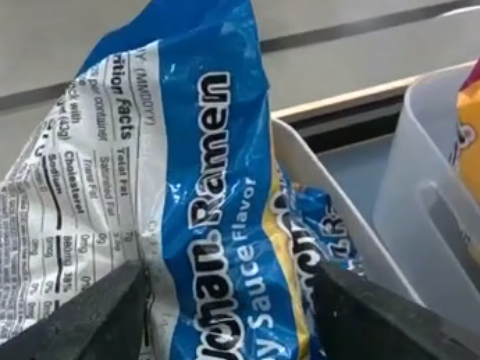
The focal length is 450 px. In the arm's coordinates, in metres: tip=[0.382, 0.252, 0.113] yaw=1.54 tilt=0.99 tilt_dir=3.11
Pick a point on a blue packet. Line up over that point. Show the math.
Blue packet: at (199, 267)
Where the gripper would land: (230, 280)
Offset right in the image ≈ -0.008 m
Offset up in the image ≈ -0.001 m
Image right, in the arm's axes = (cos(yaw), sin(yaw)) = (cos(1.54), sin(1.54)) = (0.031, 1.000)
Image up, in the arm's axes = (-sin(yaw), cos(yaw)) = (-1.000, 0.031)
Move = offset right × image right + offset up × image up = -0.008 × (0.031, 1.000) + (-0.001) × (-1.000, 0.031) = (0.001, -0.008) m
Goal = tip + move = (0.382, 0.252) + (0.001, -0.008) = (0.383, 0.244) m
Length of the move = √(0.001² + (-0.008)²) = 0.008 m
Lined up before moving (within 0.02 m)? 0.008 < 0.02, so yes
